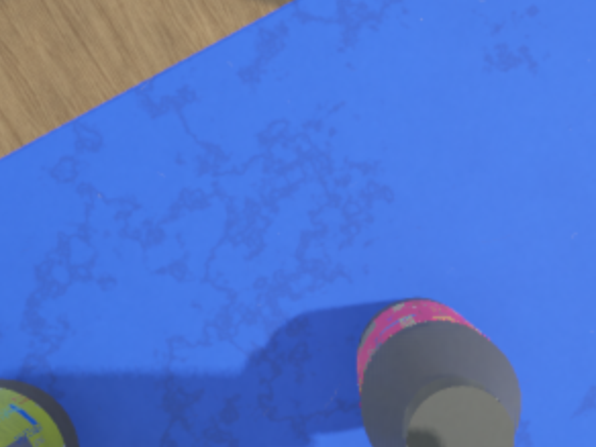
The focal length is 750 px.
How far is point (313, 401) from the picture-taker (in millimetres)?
328

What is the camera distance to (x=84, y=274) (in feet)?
1.098

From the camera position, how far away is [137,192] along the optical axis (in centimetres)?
33.3

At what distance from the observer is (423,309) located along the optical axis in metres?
0.280

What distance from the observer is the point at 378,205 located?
0.326m

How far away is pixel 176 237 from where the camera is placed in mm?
332

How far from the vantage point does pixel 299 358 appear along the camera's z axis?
329 millimetres

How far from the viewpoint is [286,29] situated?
1.079ft

